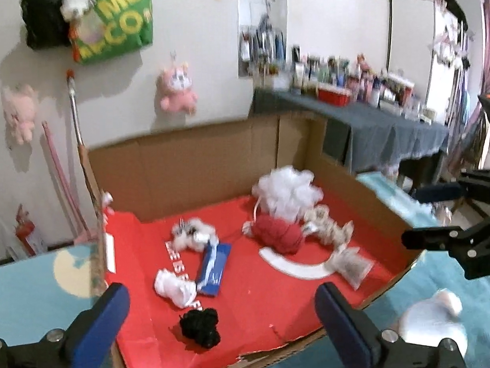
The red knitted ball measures 1.6 inches across.
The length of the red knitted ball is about 2.8 inches.
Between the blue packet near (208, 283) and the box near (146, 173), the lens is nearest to the blue packet.
